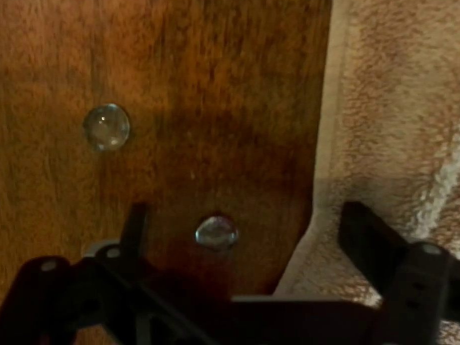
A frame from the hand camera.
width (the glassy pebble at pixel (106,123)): 2 cm
